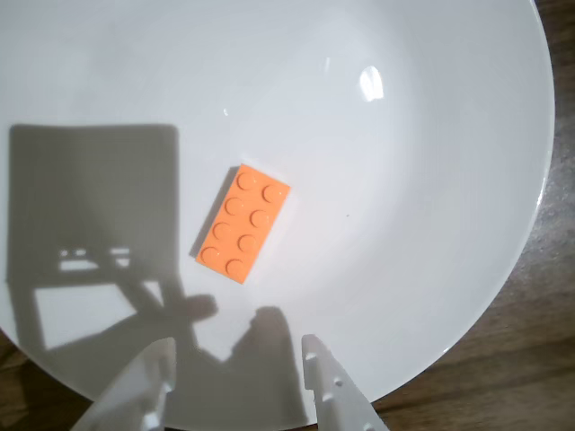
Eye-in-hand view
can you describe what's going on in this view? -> an orange toy brick with studs on top is lying on a shiny white plate, which sits on a dark wooden surface. two gripper fingers show at the bottom edge, and a big shadow falls across the left side of the plate.
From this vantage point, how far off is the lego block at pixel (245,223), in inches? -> 4.2in
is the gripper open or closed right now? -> the gripper is open.
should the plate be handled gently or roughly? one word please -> gently
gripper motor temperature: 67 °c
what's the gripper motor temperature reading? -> 67 °c
